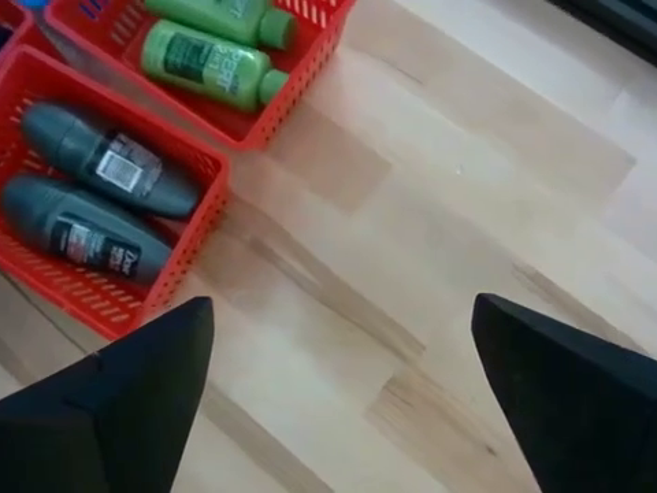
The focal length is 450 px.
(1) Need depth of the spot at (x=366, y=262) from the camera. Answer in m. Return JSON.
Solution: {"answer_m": 0.273}
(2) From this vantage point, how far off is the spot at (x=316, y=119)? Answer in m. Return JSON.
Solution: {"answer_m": 0.286}
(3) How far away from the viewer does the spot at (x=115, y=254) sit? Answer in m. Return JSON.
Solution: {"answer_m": 0.255}
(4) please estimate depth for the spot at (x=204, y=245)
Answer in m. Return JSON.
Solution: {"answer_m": 0.283}
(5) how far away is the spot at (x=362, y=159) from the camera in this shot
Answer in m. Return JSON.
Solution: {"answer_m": 0.280}
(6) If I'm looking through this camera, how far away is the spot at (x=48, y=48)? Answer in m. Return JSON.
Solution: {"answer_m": 0.265}
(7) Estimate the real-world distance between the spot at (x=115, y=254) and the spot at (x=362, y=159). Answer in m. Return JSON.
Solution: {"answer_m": 0.159}
